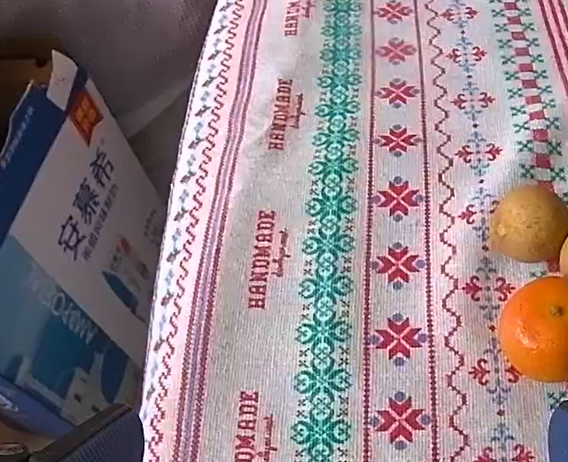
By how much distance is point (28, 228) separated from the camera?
17.40 inches

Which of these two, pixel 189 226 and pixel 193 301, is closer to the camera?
pixel 193 301

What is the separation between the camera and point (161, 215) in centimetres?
62.3

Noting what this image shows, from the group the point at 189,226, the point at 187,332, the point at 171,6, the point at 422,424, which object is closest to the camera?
the point at 422,424

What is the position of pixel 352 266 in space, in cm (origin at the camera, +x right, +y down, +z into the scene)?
(2.4, 1.3, 23.4)

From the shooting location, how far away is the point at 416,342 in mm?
214

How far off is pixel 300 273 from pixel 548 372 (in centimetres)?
9.5

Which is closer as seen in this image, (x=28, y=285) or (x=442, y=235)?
(x=442, y=235)

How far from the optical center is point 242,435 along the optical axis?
208 millimetres

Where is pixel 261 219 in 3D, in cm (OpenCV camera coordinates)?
(-0.8, -0.4, 25.2)

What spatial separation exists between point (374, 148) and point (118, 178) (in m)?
0.341

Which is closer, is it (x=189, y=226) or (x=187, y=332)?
(x=187, y=332)

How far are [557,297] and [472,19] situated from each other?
0.542 ft

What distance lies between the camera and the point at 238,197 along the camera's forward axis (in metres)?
0.259

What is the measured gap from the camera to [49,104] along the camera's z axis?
1.469 feet

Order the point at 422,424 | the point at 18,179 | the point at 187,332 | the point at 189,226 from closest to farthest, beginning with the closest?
the point at 422,424, the point at 187,332, the point at 189,226, the point at 18,179

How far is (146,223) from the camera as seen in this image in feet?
1.955

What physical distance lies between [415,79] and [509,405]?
0.494ft

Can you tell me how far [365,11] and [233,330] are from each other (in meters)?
0.175

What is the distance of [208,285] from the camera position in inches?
9.40

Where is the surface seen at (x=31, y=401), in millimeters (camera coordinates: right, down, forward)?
(-189, 124, 455)

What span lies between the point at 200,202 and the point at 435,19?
5.65 inches

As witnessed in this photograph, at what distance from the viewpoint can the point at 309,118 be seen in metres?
0.280
